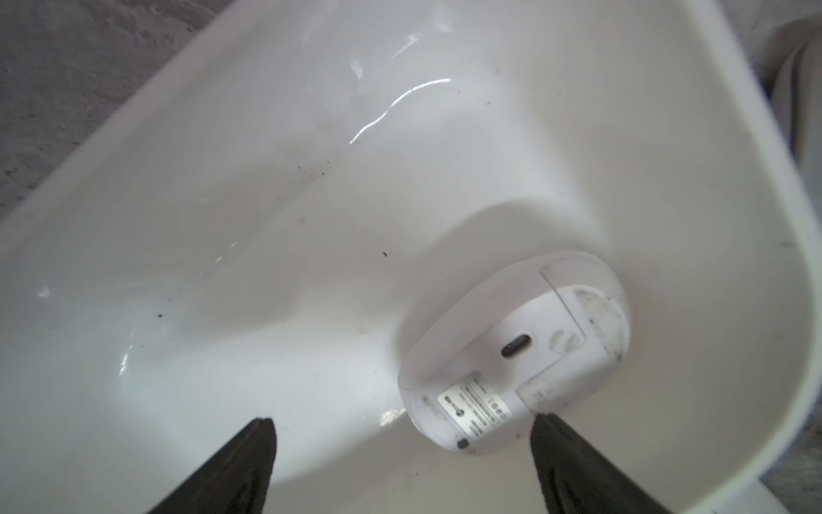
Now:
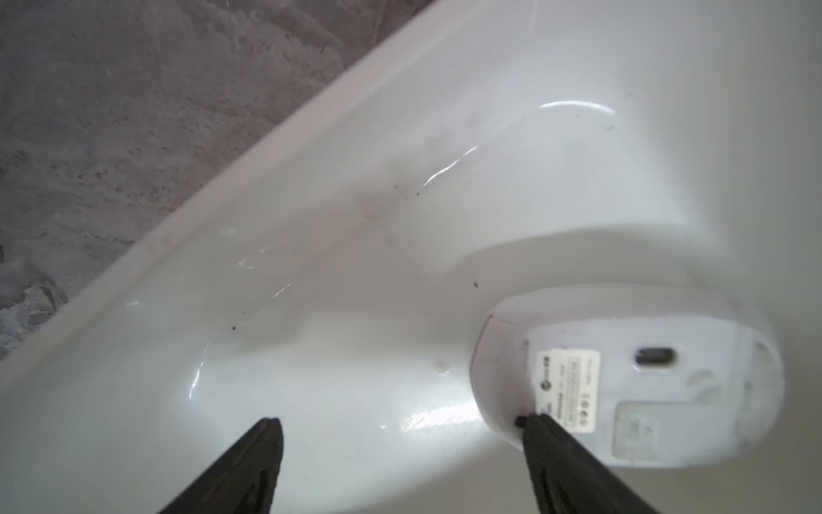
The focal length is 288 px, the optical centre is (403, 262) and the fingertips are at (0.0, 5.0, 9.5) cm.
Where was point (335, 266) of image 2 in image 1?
[253, 249]
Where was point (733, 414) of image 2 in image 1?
[597, 343]
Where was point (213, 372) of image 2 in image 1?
[146, 361]
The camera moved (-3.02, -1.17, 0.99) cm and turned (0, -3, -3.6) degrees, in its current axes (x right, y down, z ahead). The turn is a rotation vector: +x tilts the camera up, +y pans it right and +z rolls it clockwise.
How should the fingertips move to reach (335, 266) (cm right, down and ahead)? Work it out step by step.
Same point in image 1: (253, 249)
Lens distortion: small
Without the rotation = (253, 249) rotated by (0, 3, 3.6) degrees = (273, 241)
Shift in x = 273 - 335 = -62 px
Pixels from centre = 273 - 403 = -130 px
Depth = (focal length * move right - pixels from centre * move ahead) / shift = (288 * (-3.02) - (-130) * 0.99) / (-62) = (-869.76 - (-128.7)) / (-62) = -741.06 / (-62) = 12.0 cm
Right of the camera = (x - centre x) * depth / focal length = (335 - 403) * 12.0 / 288 = -2.8 cm
Down from the camera = (y - centre y) * depth / focal length = (266 - 262) * 12.0 / 288 = 0.2 cm
Offset = (right, down, depth) - fingertips = (-2.8, 0.2, 12.0) - (0.0, 5.0, 9.5) = (-2.8, -4.8, 2.5) cm
If I closed now, would that point be between the fingertips? no
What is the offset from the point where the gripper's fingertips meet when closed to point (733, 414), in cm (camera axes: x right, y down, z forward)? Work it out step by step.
Same point in image 1: (597, 343)
Lens distortion: small
Without the rotation = (597, 343) rotated by (0, 3, 3.6) degrees = (614, 359)
Shift in x = 614 - 733 = -119 px
Pixels from centre = 614 - 403 = 211 px
Depth = (focal length * move right - pixels from centre * move ahead) / shift = (288 * (-3.02) - 211 * 0.99) / (-119) = (-869.76 - 208.89) / (-119) = -1078.65 / (-119) = 9.1 cm
Right of the camera ≈ 10.4 cm
Down from the camera ≈ 4.5 cm
Offset = (right, down, depth) - fingertips = (10.4, 4.5, 9.1) - (0.0, 5.0, 9.5) = (10.4, -0.5, -0.4) cm
If I closed now, would that point be between the fingertips? no
